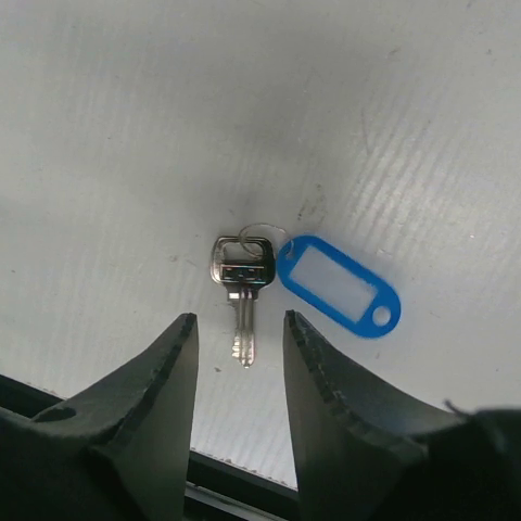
### If I'm looking into the lens and want the silver key at [243, 284] moved next to the blue tag at [341, 284], do I move it to my right or left?
Left.

### If this photo were cut into a left photo and a right photo, which one, left or right, would the blue tag at [341, 284] mostly fit into?
Right.

